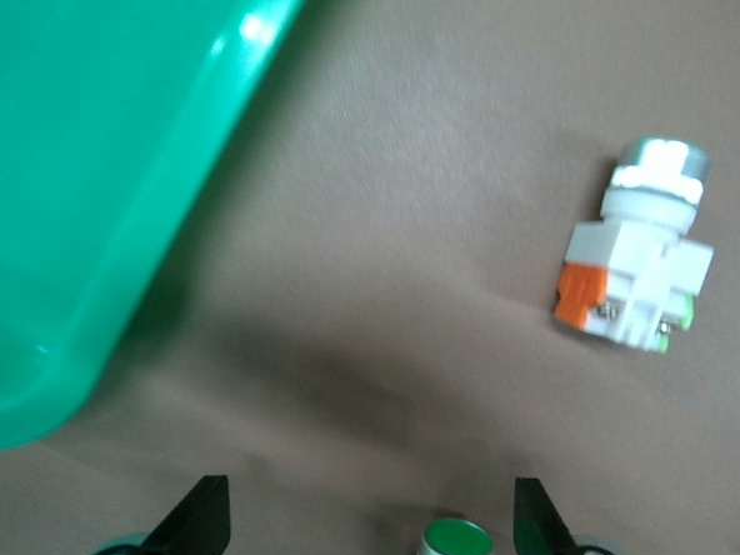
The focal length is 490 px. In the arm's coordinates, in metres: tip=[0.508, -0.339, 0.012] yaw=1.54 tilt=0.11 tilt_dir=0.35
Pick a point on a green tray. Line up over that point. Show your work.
Green tray: pixel (126, 94)
Spot straight below the gripper: (374, 461)
Gap right in the image ~ -0.075 m
Gap up in the image ~ 0.132 m
Image right, in the arm's axes = (cos(yaw), sin(yaw)) = (cos(1.54), sin(1.54)) = (0.031, 1.000)
Image up, in the arm's axes = (-sin(yaw), cos(yaw)) = (-1.000, 0.031)
Move = gap right * image right + gap up * image up = -0.075 * (0.031, 1.000) + 0.132 * (-1.000, 0.031) = (-0.134, -0.071) m
New position = tip + move = (0.508, -0.339) + (-0.134, -0.071) = (0.374, -0.410) m
Distance to move = sqrt((-0.134)**2 + (-0.071)**2) = 0.152 m
Lined up already (within 0.02 m)? 0.152 >= 0.02, so no
